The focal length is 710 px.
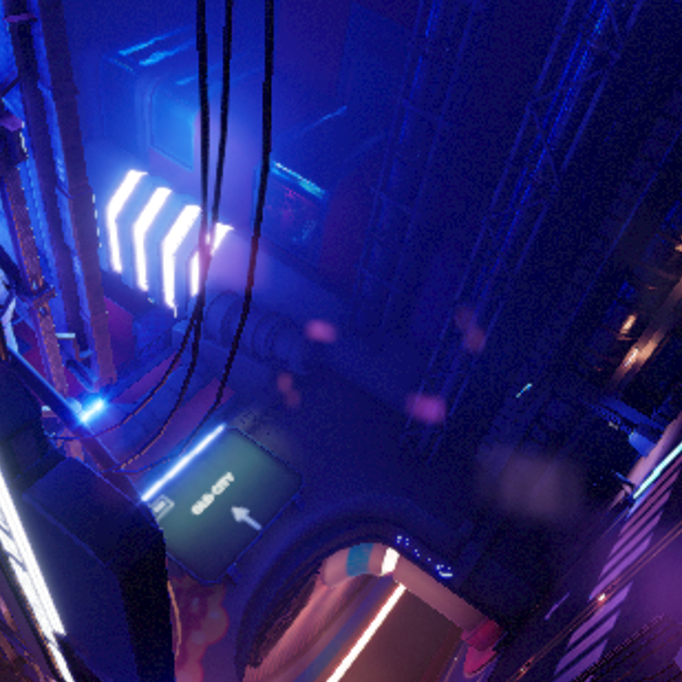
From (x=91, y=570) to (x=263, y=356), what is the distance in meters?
36.6

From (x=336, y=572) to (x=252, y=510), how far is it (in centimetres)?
1347

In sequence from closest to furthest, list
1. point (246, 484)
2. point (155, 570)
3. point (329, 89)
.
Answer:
point (155, 570) → point (246, 484) → point (329, 89)

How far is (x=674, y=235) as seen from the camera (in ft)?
83.7

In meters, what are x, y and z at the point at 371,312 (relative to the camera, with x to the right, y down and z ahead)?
(1.85, -1.56, 40.69)

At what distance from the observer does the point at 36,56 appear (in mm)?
7749

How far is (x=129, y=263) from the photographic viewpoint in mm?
50594

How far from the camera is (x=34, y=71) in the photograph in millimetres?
7897

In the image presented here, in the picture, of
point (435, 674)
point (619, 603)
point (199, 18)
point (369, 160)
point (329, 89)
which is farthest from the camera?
point (435, 674)

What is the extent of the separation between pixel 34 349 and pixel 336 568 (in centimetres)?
2816

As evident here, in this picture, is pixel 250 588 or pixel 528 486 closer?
pixel 250 588

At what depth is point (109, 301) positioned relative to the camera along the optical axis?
52.5m

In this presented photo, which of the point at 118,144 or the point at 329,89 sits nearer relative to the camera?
the point at 329,89

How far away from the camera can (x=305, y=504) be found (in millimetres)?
36658

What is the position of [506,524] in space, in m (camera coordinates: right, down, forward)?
(8.99, 9.95, 37.46)

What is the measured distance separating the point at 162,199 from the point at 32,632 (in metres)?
44.6

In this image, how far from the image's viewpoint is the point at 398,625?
2922 inches

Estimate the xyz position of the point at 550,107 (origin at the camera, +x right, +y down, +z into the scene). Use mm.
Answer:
(7496, -8256, 25133)

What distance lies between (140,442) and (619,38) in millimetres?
31236

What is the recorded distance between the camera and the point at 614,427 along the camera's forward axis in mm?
30912

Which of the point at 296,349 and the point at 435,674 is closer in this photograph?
the point at 296,349

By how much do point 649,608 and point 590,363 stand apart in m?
15.2

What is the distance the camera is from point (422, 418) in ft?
128
